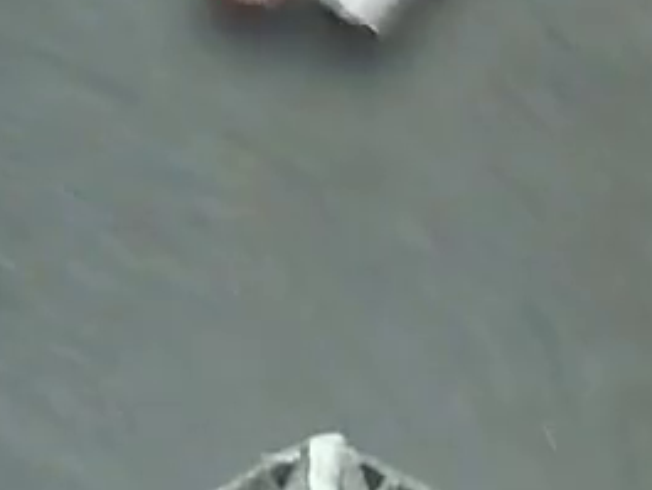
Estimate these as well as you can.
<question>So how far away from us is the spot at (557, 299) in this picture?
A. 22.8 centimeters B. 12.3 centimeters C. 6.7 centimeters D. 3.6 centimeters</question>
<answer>A.</answer>
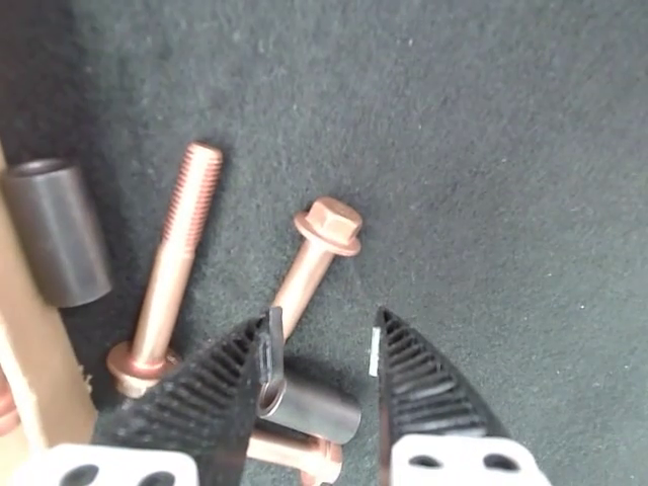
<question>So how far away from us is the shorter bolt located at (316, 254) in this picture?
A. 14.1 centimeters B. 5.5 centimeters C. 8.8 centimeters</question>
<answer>A.</answer>
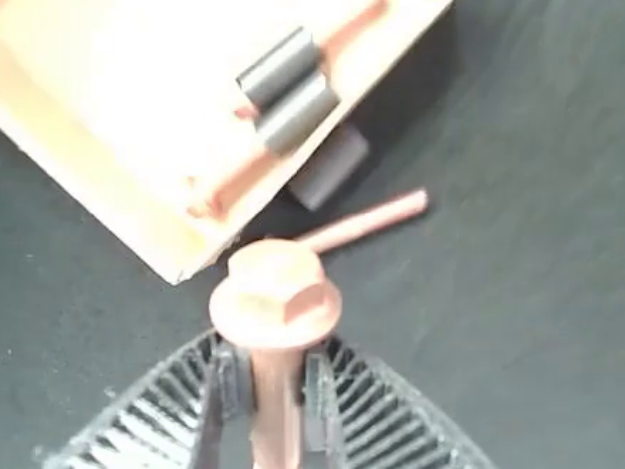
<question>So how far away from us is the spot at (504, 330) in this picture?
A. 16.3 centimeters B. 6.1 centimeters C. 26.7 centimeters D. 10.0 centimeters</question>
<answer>C.</answer>
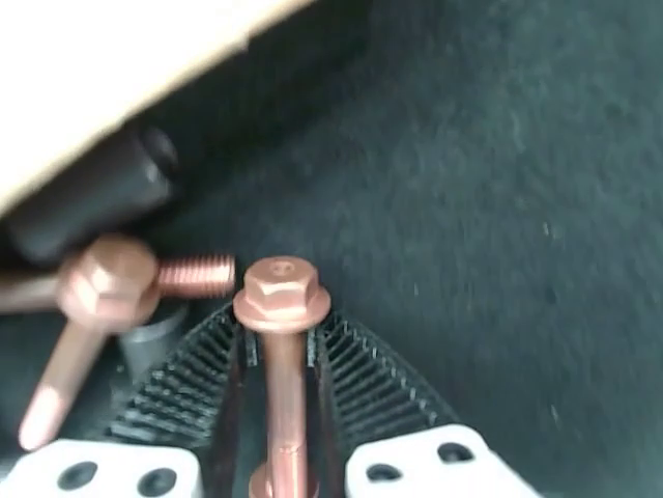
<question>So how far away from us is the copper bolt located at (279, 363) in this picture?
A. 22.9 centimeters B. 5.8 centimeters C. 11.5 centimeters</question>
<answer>C.</answer>
